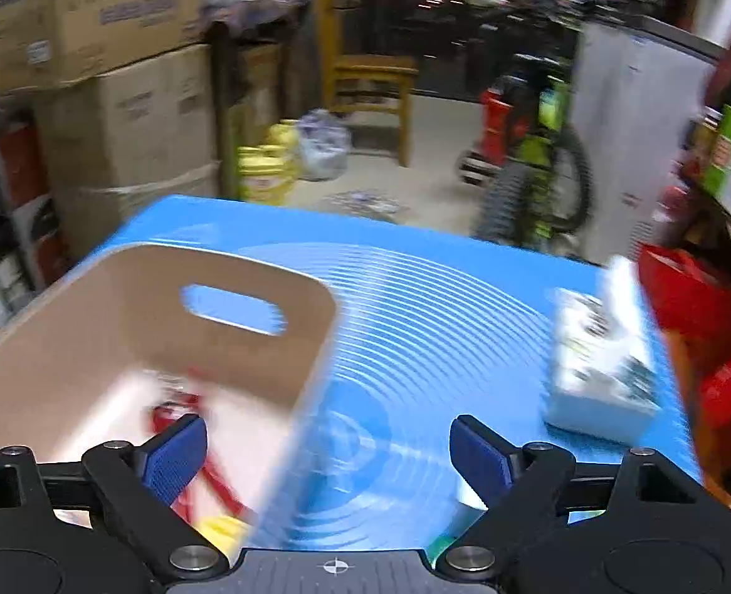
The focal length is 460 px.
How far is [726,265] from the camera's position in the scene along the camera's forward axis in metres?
0.94

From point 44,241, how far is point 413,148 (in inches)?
66.40

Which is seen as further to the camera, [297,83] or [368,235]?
[297,83]

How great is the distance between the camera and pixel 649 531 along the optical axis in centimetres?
5.6

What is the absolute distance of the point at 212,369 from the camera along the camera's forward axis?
1.216ft

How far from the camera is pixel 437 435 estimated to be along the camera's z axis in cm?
35.4

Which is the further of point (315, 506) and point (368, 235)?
point (368, 235)

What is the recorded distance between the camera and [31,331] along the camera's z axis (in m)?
0.26

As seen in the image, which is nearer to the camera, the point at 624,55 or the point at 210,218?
the point at 210,218

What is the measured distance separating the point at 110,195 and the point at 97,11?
409mm

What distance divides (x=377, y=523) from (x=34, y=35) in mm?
951

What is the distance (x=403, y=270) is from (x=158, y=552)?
0.49 m

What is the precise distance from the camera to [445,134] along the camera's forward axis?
2396 millimetres

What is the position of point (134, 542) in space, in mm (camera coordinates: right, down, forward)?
(-35, 38, 59)

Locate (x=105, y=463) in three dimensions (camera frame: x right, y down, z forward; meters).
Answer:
(-0.050, 0.032, 0.077)

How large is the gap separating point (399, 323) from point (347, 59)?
5.918 feet

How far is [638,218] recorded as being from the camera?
129.4 centimetres

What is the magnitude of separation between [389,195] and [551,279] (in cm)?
126.8

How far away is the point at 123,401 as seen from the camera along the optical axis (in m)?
0.35

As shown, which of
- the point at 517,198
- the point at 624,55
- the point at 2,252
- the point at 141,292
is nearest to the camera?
the point at 141,292

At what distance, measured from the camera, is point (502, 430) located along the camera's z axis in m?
0.36

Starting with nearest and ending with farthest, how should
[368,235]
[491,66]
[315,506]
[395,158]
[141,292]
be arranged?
[315,506] → [141,292] → [368,235] → [395,158] → [491,66]

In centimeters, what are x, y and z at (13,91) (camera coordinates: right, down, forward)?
(-71.3, -43.7, 69.5)
